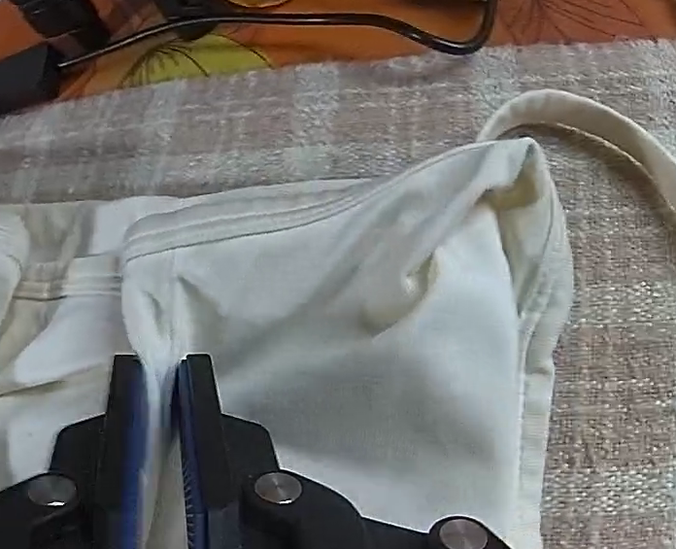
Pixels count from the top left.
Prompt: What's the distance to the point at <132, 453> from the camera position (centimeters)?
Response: 8.4 centimeters

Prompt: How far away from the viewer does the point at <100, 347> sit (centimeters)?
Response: 13.5 centimeters

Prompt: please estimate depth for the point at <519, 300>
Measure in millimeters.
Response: 114 millimeters

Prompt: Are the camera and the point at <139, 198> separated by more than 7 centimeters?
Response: yes

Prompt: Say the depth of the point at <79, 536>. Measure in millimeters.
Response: 68 millimeters

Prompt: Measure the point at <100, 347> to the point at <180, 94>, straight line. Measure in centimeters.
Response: 8.2 centimeters

